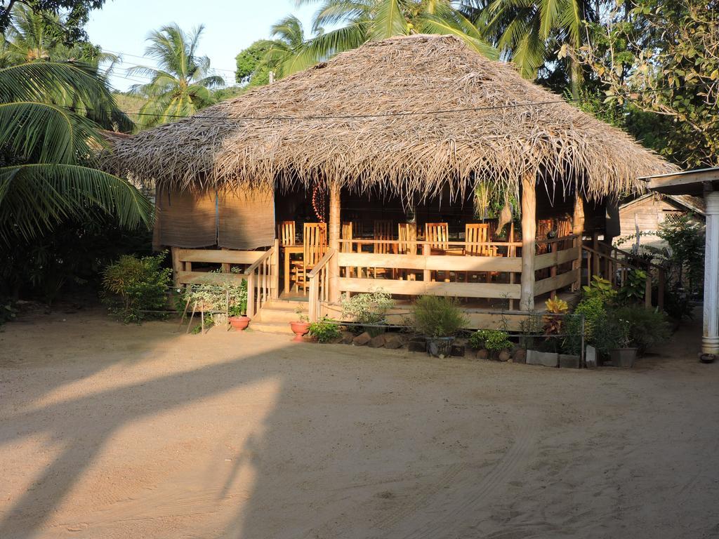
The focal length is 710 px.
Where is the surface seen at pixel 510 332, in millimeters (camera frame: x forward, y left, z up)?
(9820, -2094, -869)

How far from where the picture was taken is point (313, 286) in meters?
10.2

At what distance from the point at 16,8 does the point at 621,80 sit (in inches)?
707

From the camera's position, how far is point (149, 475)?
5.07m

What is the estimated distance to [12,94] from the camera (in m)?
9.88

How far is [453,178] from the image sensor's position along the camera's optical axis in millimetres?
9609

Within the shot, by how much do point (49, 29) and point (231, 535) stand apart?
1873 cm

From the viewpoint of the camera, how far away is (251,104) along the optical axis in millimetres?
12383

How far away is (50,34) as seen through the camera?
67.3 ft

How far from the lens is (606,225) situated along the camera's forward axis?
45.2 ft

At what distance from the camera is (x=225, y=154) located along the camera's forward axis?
10.8m

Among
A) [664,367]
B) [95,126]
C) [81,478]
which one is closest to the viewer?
[81,478]

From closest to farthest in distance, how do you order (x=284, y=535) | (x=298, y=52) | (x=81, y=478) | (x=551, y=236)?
(x=284, y=535) < (x=81, y=478) < (x=551, y=236) < (x=298, y=52)

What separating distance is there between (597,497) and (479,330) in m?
4.62

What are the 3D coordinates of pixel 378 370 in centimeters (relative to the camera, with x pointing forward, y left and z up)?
(839, -22, -119)

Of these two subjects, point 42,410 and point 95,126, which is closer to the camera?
point 42,410

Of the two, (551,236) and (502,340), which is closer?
(502,340)

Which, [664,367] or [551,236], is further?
[551,236]

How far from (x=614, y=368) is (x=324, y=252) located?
206 inches

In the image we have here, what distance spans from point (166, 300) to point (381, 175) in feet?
14.4

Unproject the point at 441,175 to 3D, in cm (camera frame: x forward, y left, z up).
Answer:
(937, -108, 124)

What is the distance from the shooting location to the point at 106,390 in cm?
739

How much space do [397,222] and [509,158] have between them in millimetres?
4912
